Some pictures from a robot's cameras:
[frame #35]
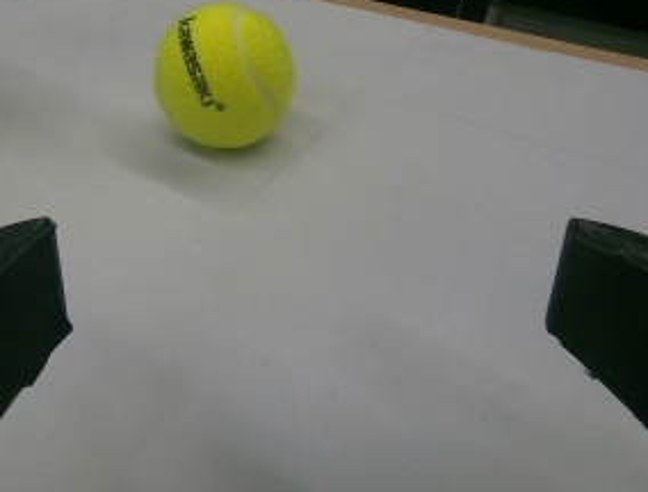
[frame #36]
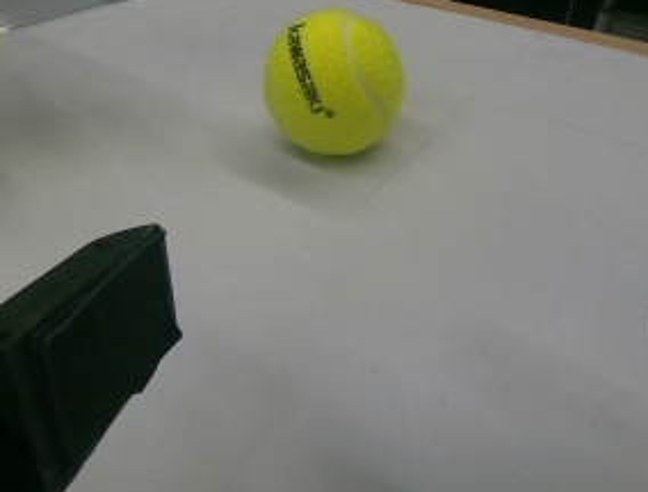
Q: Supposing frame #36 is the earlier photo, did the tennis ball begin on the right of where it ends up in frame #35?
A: Yes
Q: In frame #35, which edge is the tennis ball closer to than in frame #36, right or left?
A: Left
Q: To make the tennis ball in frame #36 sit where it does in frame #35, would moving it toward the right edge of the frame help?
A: No
